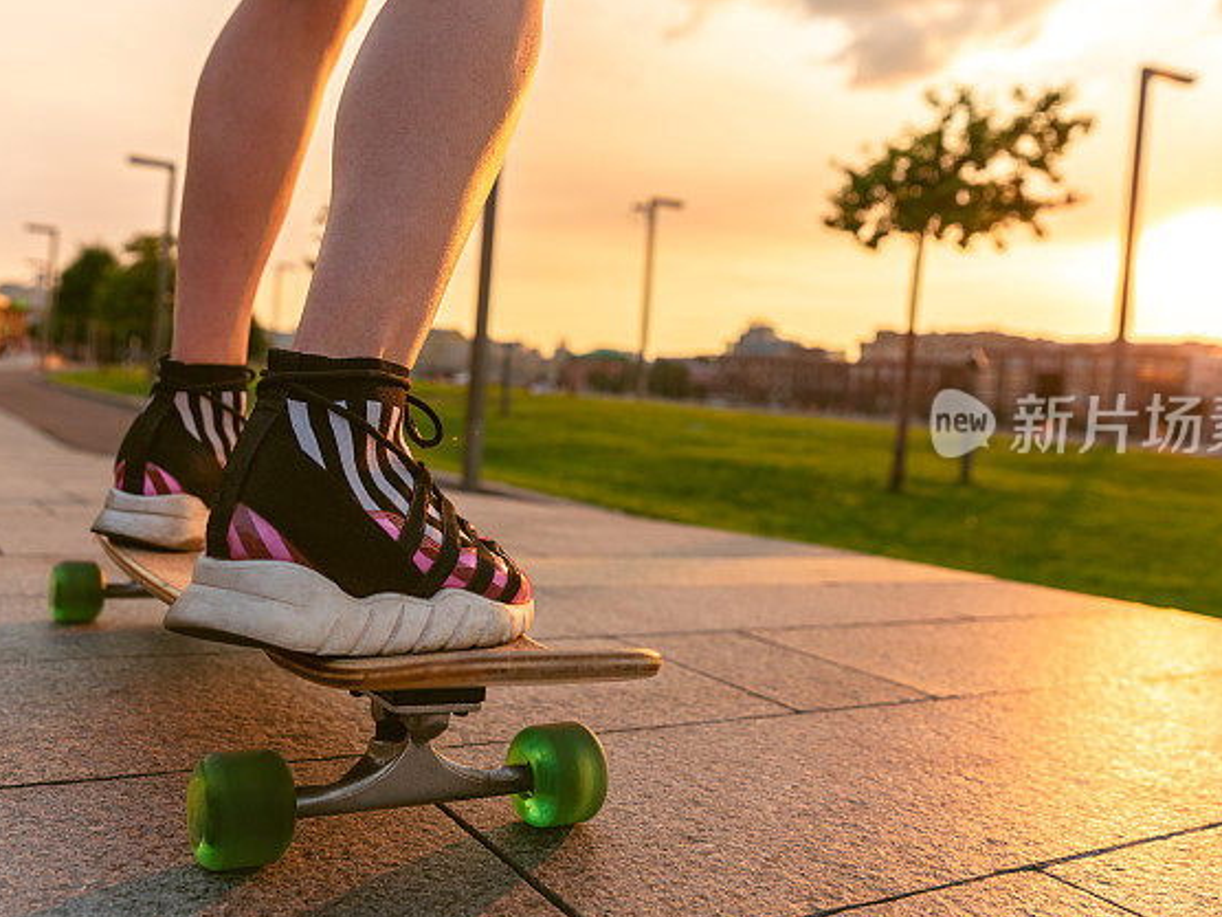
**How far back from the lens is the skateboard at pixel 398,711?**
About 99.3 cm.

**Of the longboard deck at pixel 398,667 and pixel 152,513, which sits deeper in the scene?**
Pixel 152,513.

**Depth reading at pixel 405,80?**
About 104.9 cm.

**Report the point-to-point distance between the zebra-print sneaker at pixel 343,526 and the skateboard at pixel 398,711.**
About 14.1 cm.

